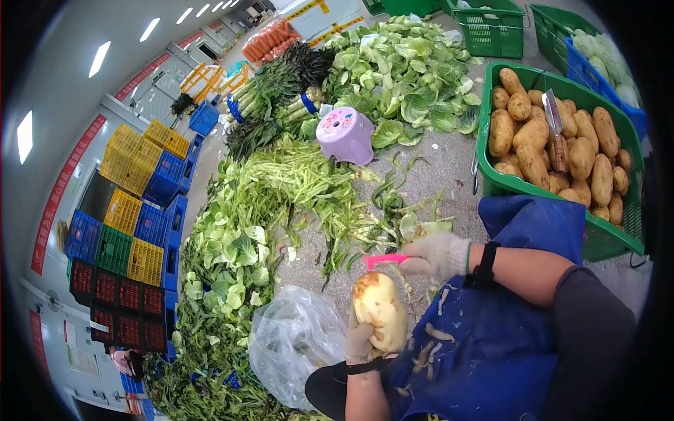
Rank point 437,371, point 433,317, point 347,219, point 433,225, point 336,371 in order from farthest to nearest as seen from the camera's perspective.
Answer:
point 347,219
point 433,225
point 433,317
point 336,371
point 437,371

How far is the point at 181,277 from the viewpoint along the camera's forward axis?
1.441 m

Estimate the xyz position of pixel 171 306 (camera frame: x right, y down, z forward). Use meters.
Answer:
(-1.474, 0.932, 1.446)

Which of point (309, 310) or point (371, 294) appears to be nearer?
point (371, 294)

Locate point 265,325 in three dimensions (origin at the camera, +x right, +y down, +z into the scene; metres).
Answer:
(-0.274, 0.503, 0.782)

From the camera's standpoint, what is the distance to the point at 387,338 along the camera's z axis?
296 mm

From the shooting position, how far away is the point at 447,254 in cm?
29.4

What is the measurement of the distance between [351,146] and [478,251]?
757mm

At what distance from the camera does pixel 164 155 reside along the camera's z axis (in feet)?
7.333

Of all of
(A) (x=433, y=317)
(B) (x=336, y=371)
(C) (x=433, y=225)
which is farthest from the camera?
(C) (x=433, y=225)

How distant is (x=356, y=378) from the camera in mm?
299

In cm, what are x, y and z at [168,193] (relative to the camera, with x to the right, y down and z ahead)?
(-223.3, -18.2, 236.8)

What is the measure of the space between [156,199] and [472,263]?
11.279 ft

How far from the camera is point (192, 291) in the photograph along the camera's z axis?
3.930 ft

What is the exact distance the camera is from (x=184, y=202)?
2.146 metres

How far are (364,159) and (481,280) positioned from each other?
81.0cm

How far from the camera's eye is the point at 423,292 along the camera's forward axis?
66.4 centimetres

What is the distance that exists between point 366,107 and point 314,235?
2.273ft

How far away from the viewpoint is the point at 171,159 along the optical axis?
2.388 m

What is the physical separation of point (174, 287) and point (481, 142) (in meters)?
2.474

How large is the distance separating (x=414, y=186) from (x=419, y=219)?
148 mm

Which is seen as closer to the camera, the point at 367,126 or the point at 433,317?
the point at 433,317
